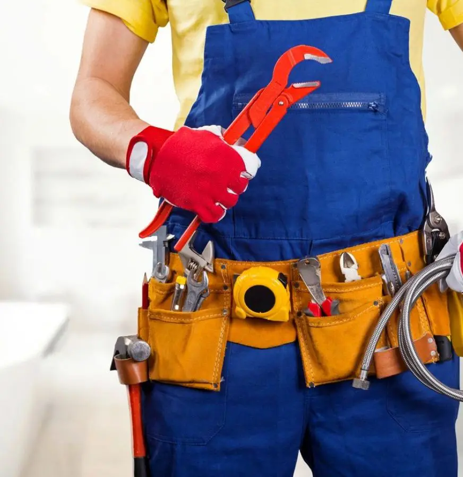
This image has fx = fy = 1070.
Input: Can you tell how far the red work glove at x=193, y=168 is from the camera?
Output: That's 1.33 m.
Input: Give the true size of the red pipe wrench at x=257, y=119 along its longest axis.
Output: Probably 0.32 m.
Input: Width across the red work glove at x=193, y=168, please.
Output: 0.11 m wide.
Input: Ignore everything else; how wide is the leather tool pouch at x=359, y=325?
Output: Somewhere near 0.21 m.
